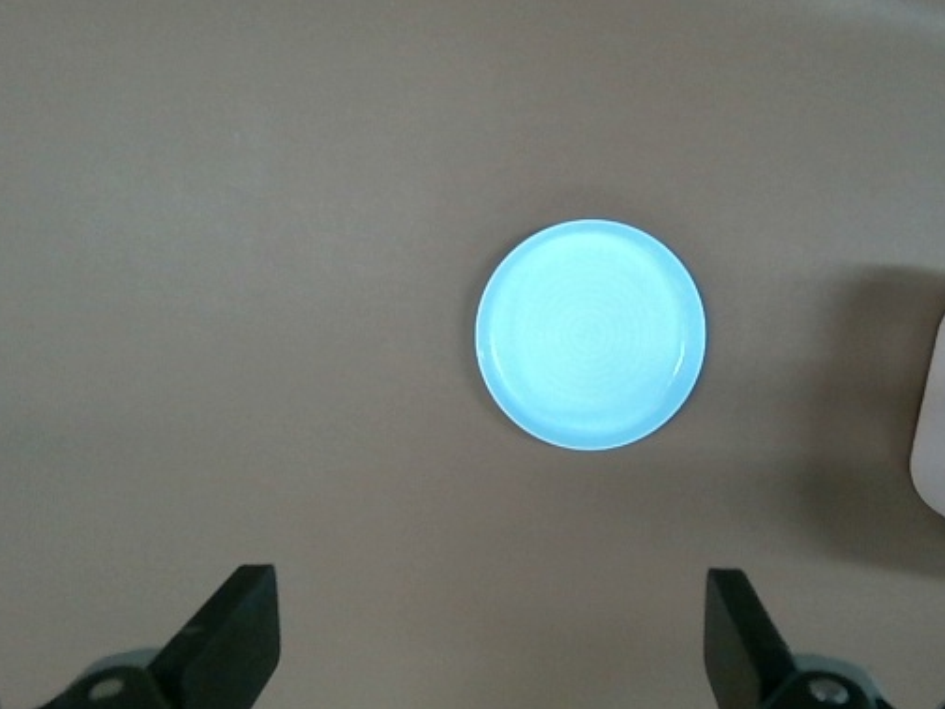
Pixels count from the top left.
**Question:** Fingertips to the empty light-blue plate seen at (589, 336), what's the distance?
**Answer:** Measured at the fingertips, my distance to the empty light-blue plate seen at (589, 336) is 0.441 m.

